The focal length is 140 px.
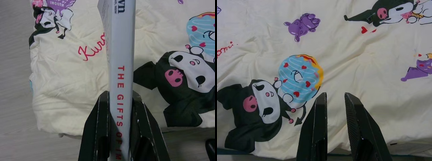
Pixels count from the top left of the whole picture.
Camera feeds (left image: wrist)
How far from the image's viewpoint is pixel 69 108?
348 mm

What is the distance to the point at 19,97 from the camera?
86.5 cm

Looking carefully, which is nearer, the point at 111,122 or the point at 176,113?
the point at 111,122

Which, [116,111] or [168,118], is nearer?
[116,111]

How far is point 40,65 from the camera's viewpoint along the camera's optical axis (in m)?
0.387

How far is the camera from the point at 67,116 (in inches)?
13.68

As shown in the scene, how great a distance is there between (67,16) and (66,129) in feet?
1.064

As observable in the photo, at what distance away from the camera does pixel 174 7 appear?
14.02 inches

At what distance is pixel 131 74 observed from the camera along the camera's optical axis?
7.3 cm

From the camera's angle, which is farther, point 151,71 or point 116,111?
point 151,71

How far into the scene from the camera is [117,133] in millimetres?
78

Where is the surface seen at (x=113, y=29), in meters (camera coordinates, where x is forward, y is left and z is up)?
(0.071, -0.002, 0.028)

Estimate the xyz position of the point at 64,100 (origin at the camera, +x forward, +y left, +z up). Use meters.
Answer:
(0.346, 0.112, -0.041)

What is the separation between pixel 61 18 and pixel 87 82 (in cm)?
22.9

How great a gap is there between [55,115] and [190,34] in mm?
386

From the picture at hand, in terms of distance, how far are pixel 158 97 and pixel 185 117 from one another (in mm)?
66

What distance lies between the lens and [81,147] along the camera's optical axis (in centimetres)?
6.2
